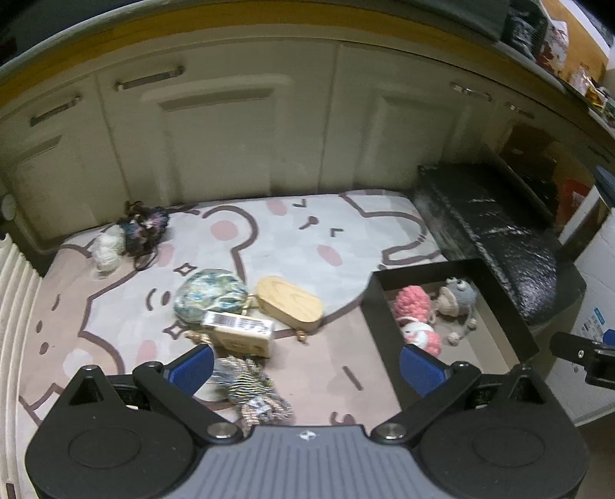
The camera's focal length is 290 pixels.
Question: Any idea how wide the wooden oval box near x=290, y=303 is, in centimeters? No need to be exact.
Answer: 5 centimeters

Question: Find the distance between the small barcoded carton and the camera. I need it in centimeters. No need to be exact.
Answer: 29 centimeters

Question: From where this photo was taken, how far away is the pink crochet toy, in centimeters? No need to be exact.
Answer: 33 centimeters

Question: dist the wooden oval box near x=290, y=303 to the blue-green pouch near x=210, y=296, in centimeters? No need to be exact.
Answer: 10 centimeters

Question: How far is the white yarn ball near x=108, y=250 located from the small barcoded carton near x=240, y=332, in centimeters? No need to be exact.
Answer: 28 centimeters

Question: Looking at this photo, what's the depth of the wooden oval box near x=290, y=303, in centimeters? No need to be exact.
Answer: 35 centimeters

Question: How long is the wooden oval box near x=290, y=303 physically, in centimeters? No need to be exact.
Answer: 9 centimeters

